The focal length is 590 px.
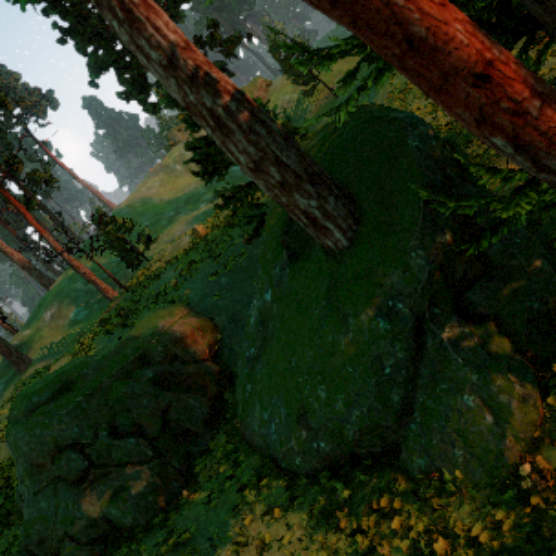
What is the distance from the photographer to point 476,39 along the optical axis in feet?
14.3

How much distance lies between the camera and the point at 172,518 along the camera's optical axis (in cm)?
1591

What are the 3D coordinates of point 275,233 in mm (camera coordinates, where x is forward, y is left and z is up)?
(18156, 164, 1408)

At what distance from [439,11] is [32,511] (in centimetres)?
1816

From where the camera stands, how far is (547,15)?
978cm

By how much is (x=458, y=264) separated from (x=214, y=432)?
9256 mm

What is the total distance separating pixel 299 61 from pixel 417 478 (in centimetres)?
888

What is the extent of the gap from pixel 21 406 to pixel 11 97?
205ft

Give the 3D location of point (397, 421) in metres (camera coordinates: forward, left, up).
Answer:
(13.50, -2.61, -3.20)

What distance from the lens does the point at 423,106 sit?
30.3 meters

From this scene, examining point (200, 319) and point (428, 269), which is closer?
point (428, 269)

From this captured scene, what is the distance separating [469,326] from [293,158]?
19.2 ft

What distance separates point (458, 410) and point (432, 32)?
32.9 feet

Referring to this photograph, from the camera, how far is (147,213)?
205ft

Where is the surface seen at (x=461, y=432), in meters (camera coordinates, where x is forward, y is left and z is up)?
(12.69, -3.76, -3.20)

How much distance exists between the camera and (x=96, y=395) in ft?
58.1

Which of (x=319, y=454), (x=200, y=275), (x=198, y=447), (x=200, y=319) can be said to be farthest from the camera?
(x=200, y=275)

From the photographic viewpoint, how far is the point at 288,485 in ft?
49.8

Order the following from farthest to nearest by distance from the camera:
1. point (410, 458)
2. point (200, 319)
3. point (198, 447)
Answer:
point (200, 319) > point (198, 447) > point (410, 458)

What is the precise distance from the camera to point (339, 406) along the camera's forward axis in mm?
13962

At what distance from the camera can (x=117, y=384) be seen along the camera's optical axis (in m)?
18.0

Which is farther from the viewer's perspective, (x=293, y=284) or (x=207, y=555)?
(x=293, y=284)

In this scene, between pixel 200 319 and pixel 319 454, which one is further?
pixel 200 319
